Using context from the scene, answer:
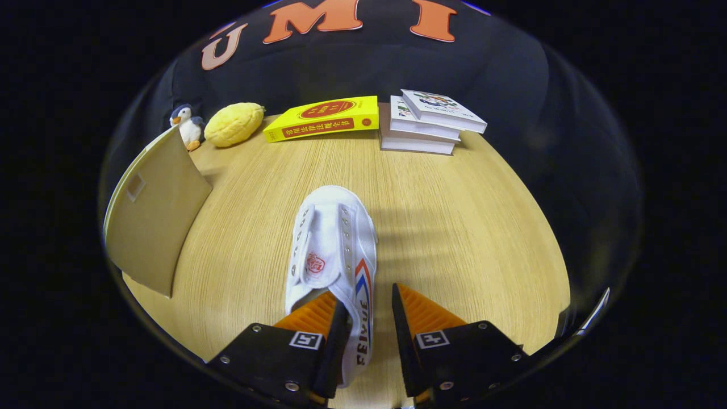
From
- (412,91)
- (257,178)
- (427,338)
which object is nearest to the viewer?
(427,338)

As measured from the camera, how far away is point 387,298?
0.17 meters

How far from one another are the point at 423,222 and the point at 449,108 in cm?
32.2

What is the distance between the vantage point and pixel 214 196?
25.5 centimetres

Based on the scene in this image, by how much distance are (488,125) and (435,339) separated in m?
0.82

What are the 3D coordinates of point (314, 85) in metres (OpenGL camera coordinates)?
(-0.190, 0.507, -0.484)

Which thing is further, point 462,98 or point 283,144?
point 462,98

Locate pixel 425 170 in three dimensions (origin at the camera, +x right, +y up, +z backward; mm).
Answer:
(99, 83, -310)

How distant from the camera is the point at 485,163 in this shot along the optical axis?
1.100ft

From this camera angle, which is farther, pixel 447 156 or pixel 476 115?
pixel 476 115

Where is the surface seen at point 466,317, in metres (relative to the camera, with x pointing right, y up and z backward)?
(0.105, -0.131, -0.150)

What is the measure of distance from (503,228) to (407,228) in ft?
0.50

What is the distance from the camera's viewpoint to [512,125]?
51.4 cm

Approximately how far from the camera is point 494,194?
0.27m

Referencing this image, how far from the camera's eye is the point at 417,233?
22.4 cm

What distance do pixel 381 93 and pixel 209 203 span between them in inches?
24.53

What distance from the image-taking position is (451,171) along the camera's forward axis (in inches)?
12.18

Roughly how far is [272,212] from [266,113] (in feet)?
2.05

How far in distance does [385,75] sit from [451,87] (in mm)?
237

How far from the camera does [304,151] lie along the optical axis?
344 mm

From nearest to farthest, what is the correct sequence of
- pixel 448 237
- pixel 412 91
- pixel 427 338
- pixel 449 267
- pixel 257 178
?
pixel 427 338 < pixel 449 267 < pixel 448 237 < pixel 257 178 < pixel 412 91

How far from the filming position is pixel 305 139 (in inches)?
14.76

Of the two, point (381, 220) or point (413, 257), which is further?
point (381, 220)
